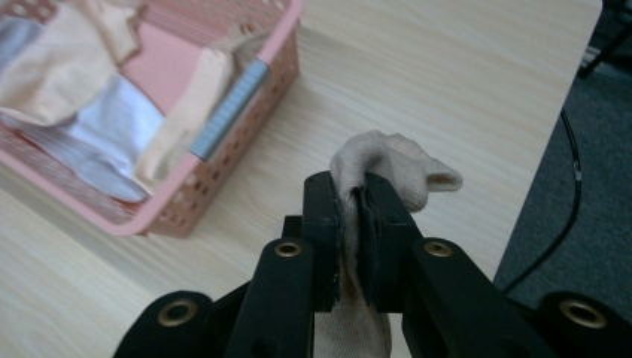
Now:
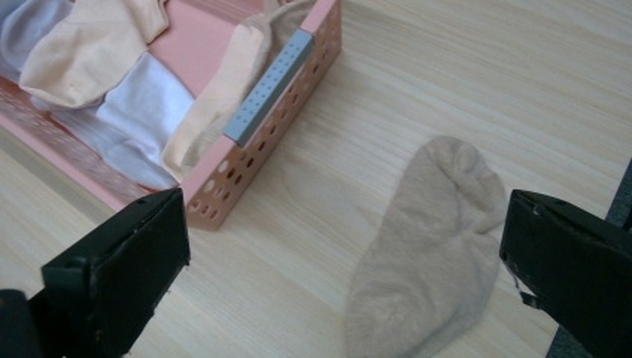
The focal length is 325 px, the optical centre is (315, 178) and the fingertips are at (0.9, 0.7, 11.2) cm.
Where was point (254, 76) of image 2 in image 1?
[218, 98]
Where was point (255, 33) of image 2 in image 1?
[221, 56]
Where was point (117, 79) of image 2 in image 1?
[87, 99]
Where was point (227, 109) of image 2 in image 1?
[194, 127]
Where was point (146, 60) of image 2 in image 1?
[118, 80]
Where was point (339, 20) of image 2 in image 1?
[294, 48]
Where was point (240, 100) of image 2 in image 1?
[205, 118]
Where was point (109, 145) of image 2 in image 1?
[82, 161]
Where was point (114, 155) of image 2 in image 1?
[86, 170]
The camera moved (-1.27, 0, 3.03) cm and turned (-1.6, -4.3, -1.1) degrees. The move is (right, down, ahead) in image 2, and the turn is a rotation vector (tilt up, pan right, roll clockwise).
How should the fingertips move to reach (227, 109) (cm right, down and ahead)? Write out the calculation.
Same point in image 1: (194, 127)
Lens distortion: small
Corrected for the turn = (194, 127) rotated by (1.6, 4.3, 1.1) degrees = (222, 117)
Shift in y = 117 - 109 = 8 px, too small to triangulate
Depth by eye ≈ 26.8 cm
Right of the camera = (x - centre x) * depth / focal length = (227 - 315) * 26.8 / 325 = -7.3 cm
Down from the camera = (y - centre y) * depth / focal length = (109 - 178) * 26.8 / 325 = -5.7 cm
Offset = (right, down, depth) - fingertips = (-7.3, -5.7, 26.8) - (0.9, 0.7, 11.2) = (-8.2, -6.4, 15.6) cm
Between the fingers? no
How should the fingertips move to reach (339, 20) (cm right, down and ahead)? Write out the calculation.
Same point in image 1: (294, 48)
Lens distortion: small
Corrected for the turn = (294, 48) rotated by (1.6, 4.3, 1.1) degrees = (321, 37)
Shift in x = 321 - 339 = -18 px
Pixels from centre = 321 - 315 = 6 px
Depth = (focal length * move right - pixels from centre * move ahead) / shift = (325 * (-1.27) - 6 * 3.03) / (-18) = (-412.75 - 18.18) / (-18) = -430.93 / (-18) = 23.9 cm
Right of the camera = (x - centre x) * depth / focal length = (339 - 315) * 23.9 / 325 = 1.8 cm
Down from the camera = (y - centre y) * depth / focal length = (20 - 178) * 23.9 / 325 = -11.6 cm
Offset = (right, down, depth) - fingertips = (1.8, -11.6, 23.9) - (0.9, 0.7, 11.2) = (0.9, -12.3, 12.7) cm
Between the fingers? no
